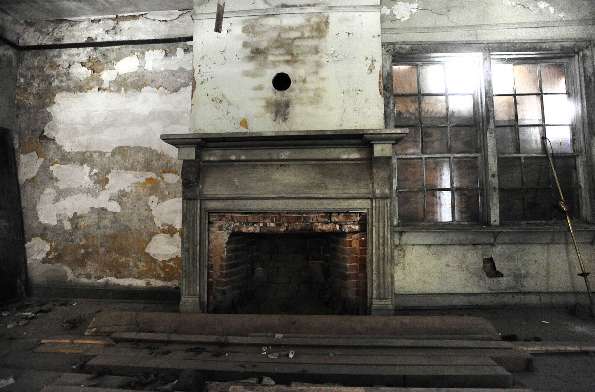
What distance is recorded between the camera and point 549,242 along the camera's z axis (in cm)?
278

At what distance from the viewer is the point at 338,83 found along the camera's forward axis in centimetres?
257

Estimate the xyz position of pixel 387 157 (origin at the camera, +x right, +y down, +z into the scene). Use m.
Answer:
(0.75, -0.33, 2.38)

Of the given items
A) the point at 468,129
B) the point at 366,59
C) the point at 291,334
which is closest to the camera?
the point at 291,334

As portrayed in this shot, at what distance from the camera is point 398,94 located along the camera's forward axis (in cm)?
304

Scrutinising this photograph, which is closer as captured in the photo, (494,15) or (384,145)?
(384,145)

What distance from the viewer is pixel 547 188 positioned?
294cm

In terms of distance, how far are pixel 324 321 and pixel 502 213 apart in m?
2.22

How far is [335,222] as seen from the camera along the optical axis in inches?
97.3

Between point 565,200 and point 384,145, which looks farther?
point 565,200

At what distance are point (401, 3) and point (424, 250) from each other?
8.41 feet

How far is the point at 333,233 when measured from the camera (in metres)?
2.63

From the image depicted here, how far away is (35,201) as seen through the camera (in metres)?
3.41

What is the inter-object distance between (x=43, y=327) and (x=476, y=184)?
176 inches

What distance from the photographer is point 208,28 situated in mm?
2693

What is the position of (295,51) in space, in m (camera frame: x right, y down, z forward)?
(-0.02, -1.34, 2.62)

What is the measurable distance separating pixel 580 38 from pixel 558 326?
9.35 ft

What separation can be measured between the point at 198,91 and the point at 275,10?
41.4 inches

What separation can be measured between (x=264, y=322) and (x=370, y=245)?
106 cm

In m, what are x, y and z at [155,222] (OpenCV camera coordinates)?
(-1.62, 0.30, 3.23)

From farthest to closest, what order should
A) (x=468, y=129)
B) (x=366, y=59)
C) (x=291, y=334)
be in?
1. (x=468, y=129)
2. (x=366, y=59)
3. (x=291, y=334)

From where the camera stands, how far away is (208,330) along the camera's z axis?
2201 mm

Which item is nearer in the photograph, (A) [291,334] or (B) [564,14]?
(A) [291,334]
